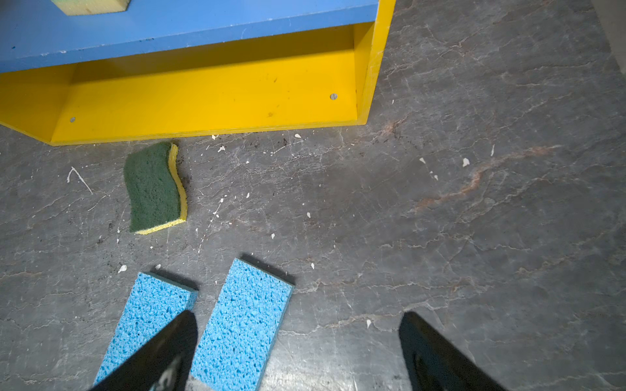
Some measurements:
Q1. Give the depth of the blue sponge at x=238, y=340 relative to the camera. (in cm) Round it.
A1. 23 centimetres

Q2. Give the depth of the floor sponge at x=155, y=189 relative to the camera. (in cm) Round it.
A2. 29 centimetres

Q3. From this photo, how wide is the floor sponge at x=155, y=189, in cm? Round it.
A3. 7 centimetres

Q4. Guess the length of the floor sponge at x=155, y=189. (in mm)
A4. 114 millimetres

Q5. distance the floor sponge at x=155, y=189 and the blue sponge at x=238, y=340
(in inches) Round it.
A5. 8 inches

